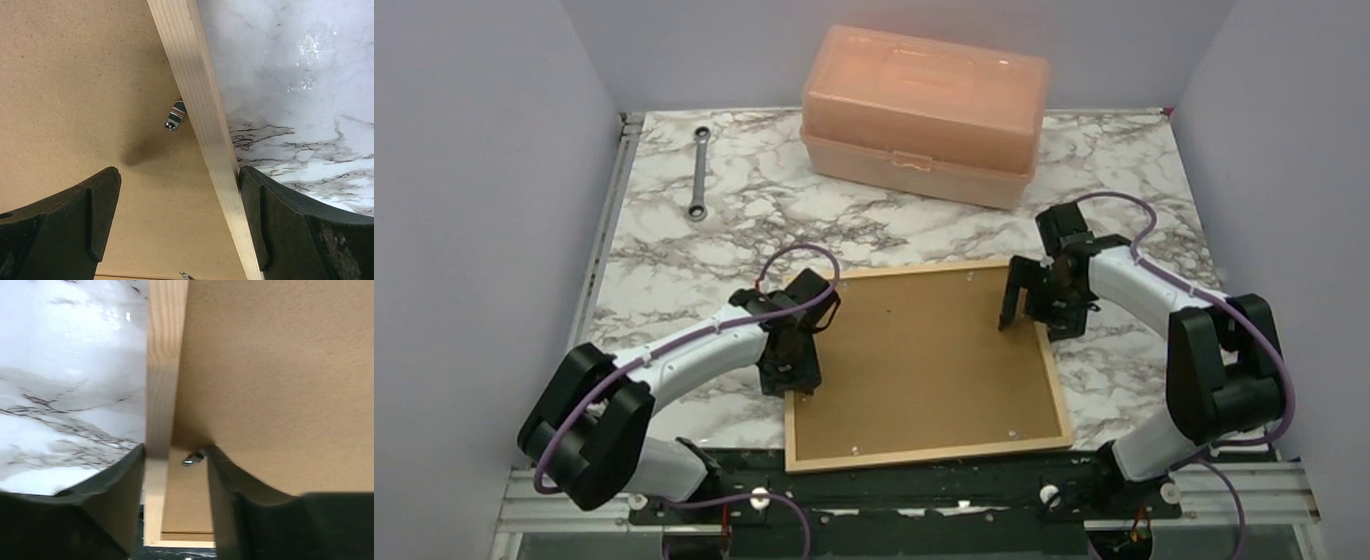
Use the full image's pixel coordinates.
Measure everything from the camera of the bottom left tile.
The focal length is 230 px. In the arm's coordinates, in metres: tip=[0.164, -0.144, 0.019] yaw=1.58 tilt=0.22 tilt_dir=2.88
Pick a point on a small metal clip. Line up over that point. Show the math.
Small metal clip: at (193, 459)
Spot straight below the gripper: (178, 447)
Gap right in the image ≈ 0.010 m
Gap up in the image ≈ -0.010 m
Image right, in the arm's axes = (cos(yaw), sin(yaw)) = (cos(1.58), sin(1.58)) = (-0.009, 1.000)
Image up, in the arm's axes = (-sin(yaw), cos(yaw)) = (-1.000, -0.009)
Move = gap right * image right + gap up * image up = 0.010 * (-0.009, 1.000) + (-0.010) * (-1.000, -0.009) = (0.010, 0.010) m
Goal = tip + move = (0.164, -0.144) + (0.010, 0.010) = (0.174, -0.134) m
Distance to move = sqrt(0.010^2 + 0.010^2) = 0.014 m
Lined up to begin with (within 0.02 m)? 0.014 < 0.02, so yes
